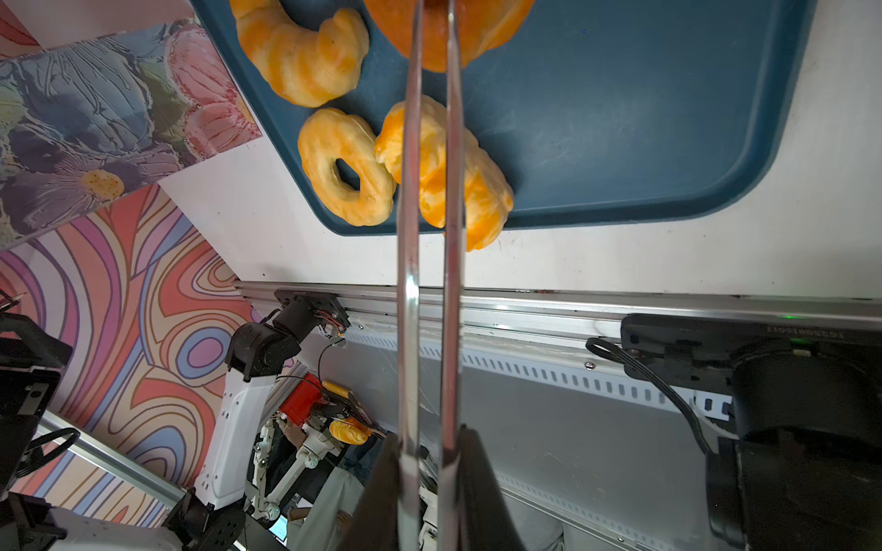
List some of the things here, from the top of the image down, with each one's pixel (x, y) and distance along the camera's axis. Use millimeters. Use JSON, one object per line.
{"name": "croissant", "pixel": [306, 68], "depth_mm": 221}
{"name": "blue tray", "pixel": [595, 111], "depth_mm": 185}
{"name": "floral picture", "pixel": [85, 126], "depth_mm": 265}
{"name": "croissant", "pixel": [489, 197], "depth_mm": 213}

